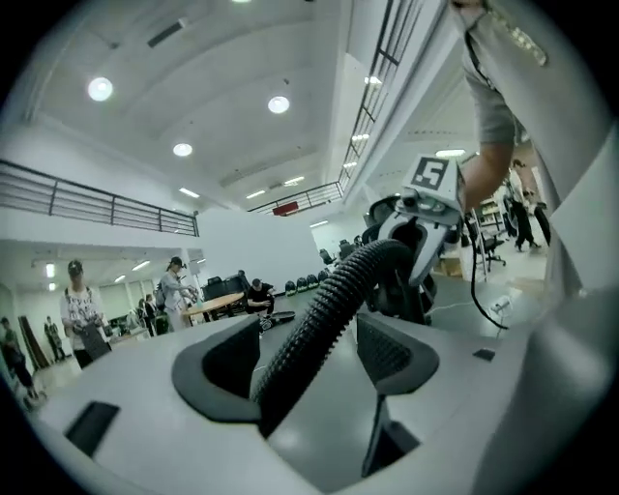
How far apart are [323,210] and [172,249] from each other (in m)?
5.82

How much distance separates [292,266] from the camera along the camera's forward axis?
4.63 m

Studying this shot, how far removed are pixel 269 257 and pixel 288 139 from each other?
479.2 centimetres

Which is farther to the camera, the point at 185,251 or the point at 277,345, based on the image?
the point at 185,251

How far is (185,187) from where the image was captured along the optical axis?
467.6 cm

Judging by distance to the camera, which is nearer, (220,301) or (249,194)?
(220,301)

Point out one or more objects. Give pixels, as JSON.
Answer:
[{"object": "hose", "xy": [329, 301]}]

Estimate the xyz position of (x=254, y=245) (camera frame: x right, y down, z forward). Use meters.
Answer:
(-1.791, 0.021, 4.666)

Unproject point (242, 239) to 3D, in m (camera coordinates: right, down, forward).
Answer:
(-2.254, -0.174, 4.688)

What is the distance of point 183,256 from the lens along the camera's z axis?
3815mm

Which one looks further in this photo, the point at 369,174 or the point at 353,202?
the point at 353,202

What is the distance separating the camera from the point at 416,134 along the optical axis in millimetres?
2072

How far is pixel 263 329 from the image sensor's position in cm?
227.4

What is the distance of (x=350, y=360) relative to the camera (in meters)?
1.12

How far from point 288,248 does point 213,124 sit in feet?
15.69

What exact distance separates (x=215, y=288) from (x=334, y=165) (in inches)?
287.87

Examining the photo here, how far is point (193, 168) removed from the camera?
479.6 centimetres

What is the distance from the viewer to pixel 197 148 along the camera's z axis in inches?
154.41
